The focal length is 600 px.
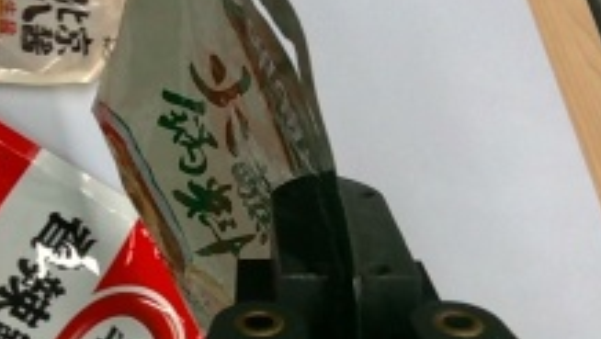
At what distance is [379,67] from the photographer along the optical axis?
38.4 centimetres

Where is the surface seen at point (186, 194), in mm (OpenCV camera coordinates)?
(-28, 6, 143)

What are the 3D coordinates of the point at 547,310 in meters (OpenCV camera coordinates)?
(0.157, 0.090, 0.389)

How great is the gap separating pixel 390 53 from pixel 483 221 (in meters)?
0.12

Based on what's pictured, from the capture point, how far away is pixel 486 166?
0.40 meters

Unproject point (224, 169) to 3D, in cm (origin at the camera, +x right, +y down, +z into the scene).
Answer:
(-1.6, 0.0, 12.5)

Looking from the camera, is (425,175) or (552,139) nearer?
(425,175)

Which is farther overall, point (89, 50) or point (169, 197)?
point (89, 50)

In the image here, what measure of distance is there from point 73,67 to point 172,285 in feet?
0.40

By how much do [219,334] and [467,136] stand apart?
354mm

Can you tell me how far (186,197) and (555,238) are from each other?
33.0 cm

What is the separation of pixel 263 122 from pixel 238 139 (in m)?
0.01

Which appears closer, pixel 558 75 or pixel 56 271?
pixel 56 271

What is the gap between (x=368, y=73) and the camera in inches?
14.98

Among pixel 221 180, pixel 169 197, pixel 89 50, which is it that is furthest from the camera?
pixel 89 50

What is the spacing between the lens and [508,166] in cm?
40.5

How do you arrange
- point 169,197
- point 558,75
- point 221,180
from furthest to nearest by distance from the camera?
point 558,75 → point 169,197 → point 221,180

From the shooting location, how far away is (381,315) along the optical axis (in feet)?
0.25

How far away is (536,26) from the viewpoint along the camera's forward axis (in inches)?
17.49

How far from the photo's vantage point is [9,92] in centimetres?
29.2

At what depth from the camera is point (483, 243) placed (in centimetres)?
38.2

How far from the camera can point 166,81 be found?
13.0cm
